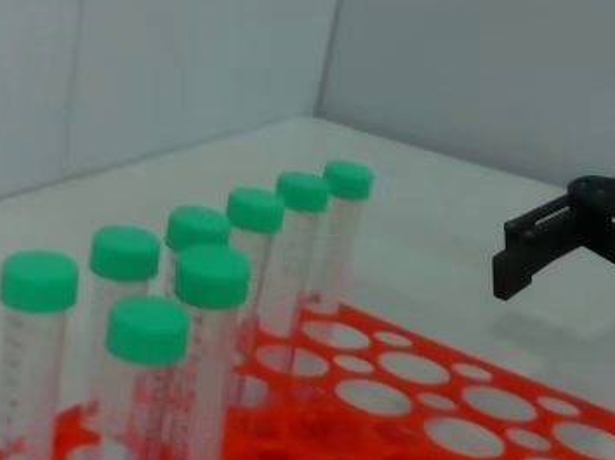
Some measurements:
Along the viewing direction, how far away is point (197, 261)? (in cm) A rough figure will do. Leave out the unit. -> 29
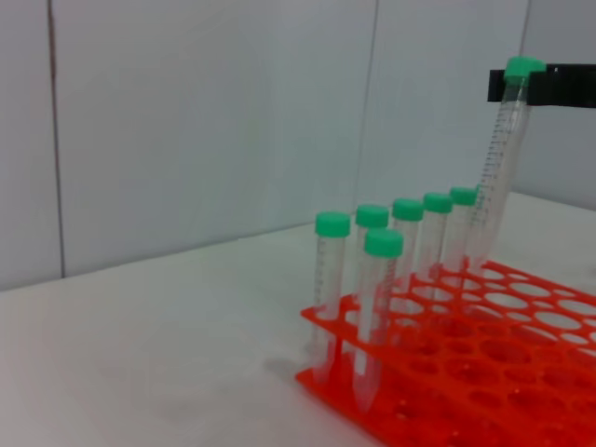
Along the viewing direction, how far away is the rack seen at (521, 372)? (in cm) A rough figure will do. Leave out the unit. -> 31
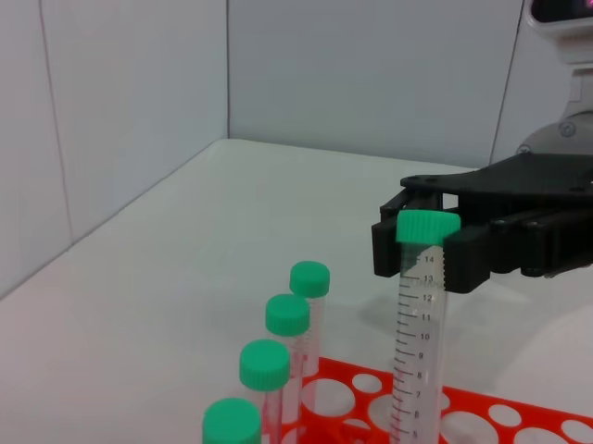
Along the viewing direction, how far away is point (159, 53)? (in cm) A rough figure will do. Leave out the unit. -> 62
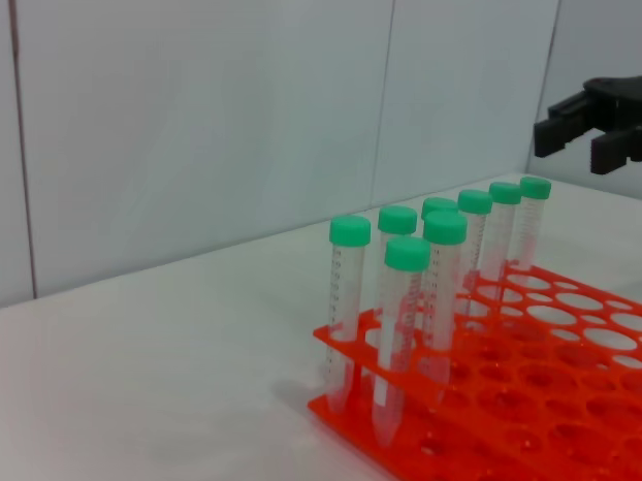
Along the viewing direction, how far away is the rack seen at (570, 408)? (in cm) A rough figure will do. Leave out the unit. -> 30
